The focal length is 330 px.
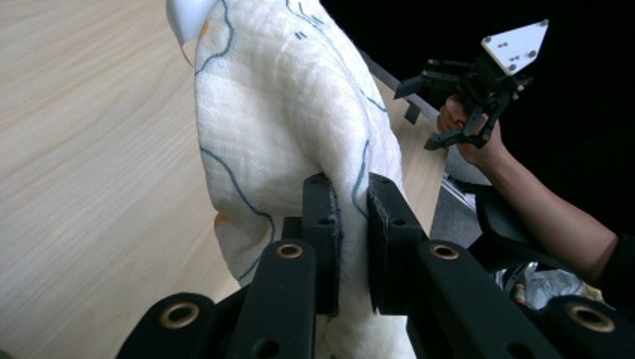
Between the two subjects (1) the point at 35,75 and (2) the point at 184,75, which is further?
(2) the point at 184,75

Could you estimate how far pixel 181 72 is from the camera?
366 millimetres

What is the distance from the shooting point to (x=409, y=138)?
19.58 inches

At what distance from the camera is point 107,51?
13.22 inches

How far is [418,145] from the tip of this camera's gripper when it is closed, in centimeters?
41.6

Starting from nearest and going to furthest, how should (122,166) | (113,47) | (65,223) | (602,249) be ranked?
(65,223) < (122,166) < (113,47) < (602,249)

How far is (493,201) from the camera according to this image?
51.4cm

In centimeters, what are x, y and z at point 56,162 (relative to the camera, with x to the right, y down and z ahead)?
(-21.7, -1.5, 26.7)

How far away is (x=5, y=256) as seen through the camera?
22.6cm

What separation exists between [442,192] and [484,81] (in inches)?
48.72

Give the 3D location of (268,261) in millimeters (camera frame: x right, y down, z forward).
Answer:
(-10, 17, 67)

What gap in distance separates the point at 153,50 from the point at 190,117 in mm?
96

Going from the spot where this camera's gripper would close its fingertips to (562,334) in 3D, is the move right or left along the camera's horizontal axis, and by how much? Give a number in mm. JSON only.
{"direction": "right", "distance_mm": 30}

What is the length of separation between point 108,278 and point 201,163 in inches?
5.05

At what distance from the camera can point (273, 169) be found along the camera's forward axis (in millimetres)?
104

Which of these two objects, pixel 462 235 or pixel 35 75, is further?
pixel 462 235

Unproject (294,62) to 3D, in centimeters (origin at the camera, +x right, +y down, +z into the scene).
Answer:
(-0.7, -3.4, 9.5)

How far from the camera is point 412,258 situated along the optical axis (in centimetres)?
7.4

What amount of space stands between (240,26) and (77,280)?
9.41 inches

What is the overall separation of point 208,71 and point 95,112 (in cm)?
26.8

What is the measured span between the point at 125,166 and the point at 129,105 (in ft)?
0.228

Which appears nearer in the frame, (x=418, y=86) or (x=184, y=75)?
(x=184, y=75)

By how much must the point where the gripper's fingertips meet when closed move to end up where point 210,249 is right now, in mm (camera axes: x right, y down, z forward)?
(-105, 55, 177)

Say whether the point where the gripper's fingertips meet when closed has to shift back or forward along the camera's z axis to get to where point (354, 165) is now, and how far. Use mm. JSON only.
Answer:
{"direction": "back", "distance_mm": 23}

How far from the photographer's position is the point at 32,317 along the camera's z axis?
0.217 m

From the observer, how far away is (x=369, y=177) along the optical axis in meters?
0.097

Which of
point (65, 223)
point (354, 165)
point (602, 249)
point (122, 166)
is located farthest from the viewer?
point (602, 249)
